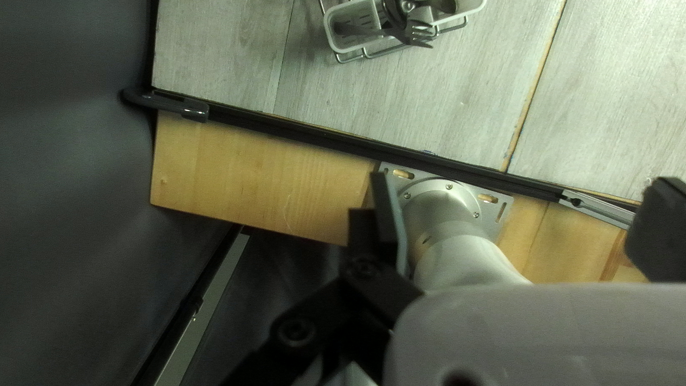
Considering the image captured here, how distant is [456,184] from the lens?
21.25 inches

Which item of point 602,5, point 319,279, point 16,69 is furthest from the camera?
point 319,279

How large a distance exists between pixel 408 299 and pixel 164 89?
531mm

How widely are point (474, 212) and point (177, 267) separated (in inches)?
18.05

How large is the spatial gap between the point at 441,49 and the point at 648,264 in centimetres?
43.0

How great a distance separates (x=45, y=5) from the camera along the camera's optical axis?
0.358 m

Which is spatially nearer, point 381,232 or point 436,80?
point 381,232

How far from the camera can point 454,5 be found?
0.469m

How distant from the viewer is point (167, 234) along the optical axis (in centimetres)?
63.7

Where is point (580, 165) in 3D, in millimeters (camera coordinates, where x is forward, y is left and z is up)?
(566, -312, 37)

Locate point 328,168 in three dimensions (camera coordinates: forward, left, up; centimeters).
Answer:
(57.2, 1.9, 3.3)

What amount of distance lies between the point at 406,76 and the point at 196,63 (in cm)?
26.1

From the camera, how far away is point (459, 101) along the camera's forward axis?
542 mm

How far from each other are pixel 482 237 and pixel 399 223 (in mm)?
309

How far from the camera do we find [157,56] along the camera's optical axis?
1.733 feet

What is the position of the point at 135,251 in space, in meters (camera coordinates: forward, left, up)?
(0.548, 0.267, -0.076)

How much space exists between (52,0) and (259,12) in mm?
214

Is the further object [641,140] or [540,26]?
[641,140]

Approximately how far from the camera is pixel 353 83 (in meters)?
0.536

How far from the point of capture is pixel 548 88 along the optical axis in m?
0.535

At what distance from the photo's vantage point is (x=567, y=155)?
562 mm

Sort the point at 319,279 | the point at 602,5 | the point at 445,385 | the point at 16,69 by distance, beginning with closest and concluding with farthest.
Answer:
the point at 445,385 < the point at 16,69 < the point at 602,5 < the point at 319,279

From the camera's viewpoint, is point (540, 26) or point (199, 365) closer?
point (540, 26)
